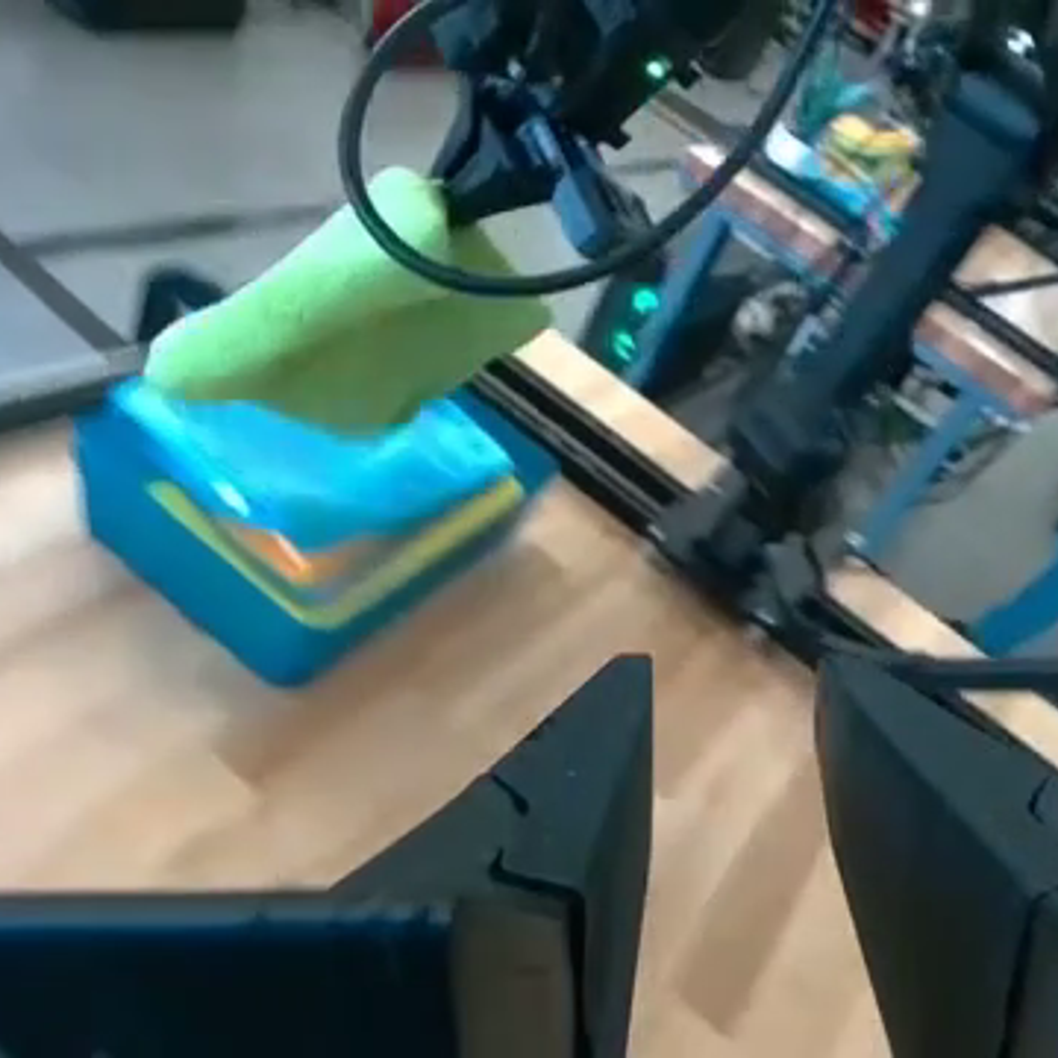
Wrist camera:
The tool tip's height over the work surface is 38.2 centimetres.
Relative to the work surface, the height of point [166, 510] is 5.7 centimetres.
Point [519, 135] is 31.4 centimetres above the work surface.
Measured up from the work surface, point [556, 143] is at 31.9 centimetres.
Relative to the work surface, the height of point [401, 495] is 8.7 centimetres.
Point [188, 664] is 0.0 centimetres above the work surface.
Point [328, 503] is 8.6 centimetres above the work surface.
